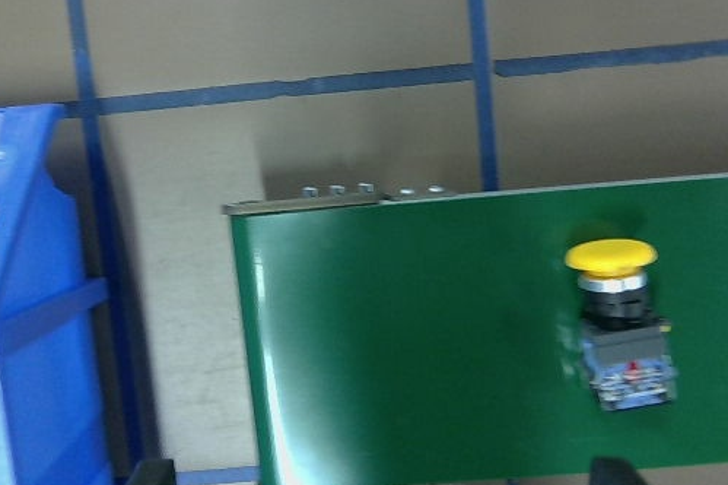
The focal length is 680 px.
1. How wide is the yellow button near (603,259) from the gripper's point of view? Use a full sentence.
Edge to edge, the yellow button near (603,259) spans 0.02 meters.
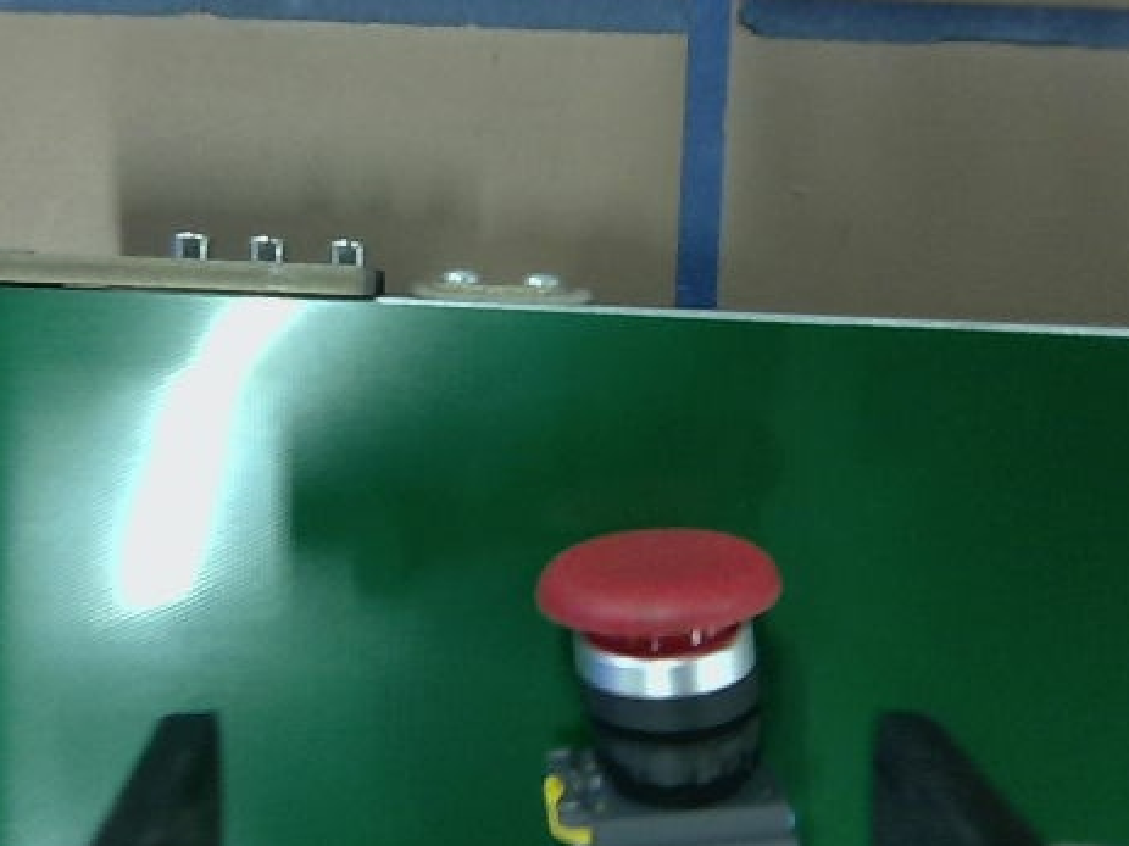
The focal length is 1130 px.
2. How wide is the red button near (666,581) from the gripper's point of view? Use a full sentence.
Edge to edge, the red button near (666,581) spans 0.02 meters.
